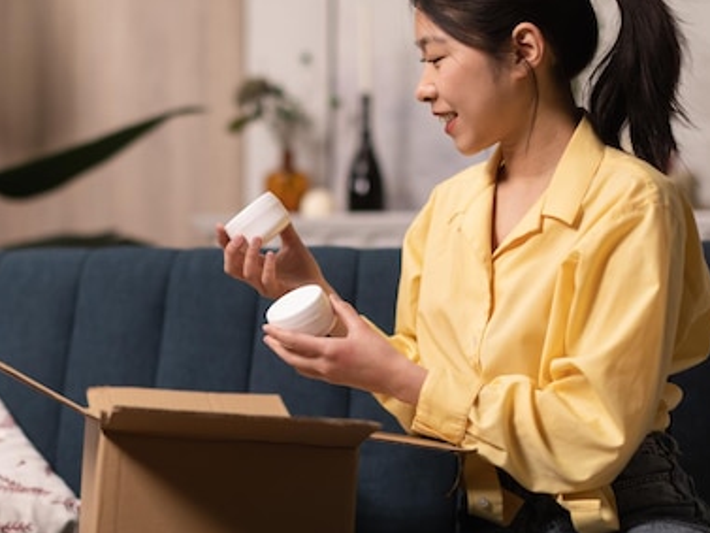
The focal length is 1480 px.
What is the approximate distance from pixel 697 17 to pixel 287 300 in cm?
285

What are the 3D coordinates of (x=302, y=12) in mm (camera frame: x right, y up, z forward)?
(-150, 722, 4212)

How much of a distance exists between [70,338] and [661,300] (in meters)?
0.98

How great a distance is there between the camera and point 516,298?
162cm

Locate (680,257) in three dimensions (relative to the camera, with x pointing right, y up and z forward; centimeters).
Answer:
(34, 1, 156)

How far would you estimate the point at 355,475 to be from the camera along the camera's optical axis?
1.67 metres

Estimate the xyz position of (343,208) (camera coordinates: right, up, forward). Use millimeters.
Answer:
(-32, 164, 4180)

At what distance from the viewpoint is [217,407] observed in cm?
173

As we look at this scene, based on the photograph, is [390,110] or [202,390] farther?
[390,110]

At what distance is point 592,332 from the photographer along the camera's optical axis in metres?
1.51

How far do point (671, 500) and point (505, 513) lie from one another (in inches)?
7.2

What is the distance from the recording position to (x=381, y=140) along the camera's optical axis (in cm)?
418

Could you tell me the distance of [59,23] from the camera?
430 cm

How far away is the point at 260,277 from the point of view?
1.73m

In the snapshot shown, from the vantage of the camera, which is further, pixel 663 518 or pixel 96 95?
pixel 96 95

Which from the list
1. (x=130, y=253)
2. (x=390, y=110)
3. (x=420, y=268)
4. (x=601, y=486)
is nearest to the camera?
(x=601, y=486)

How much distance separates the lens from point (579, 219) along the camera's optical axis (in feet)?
5.25

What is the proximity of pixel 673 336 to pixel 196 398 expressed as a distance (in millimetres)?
610

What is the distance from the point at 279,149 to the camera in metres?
4.24

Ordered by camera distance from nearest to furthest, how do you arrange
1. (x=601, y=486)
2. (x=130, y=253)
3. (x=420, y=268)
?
(x=601, y=486) → (x=420, y=268) → (x=130, y=253)

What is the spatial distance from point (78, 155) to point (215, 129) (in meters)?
0.72

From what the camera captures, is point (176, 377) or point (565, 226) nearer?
point (565, 226)

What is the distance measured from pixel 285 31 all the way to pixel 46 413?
230 cm
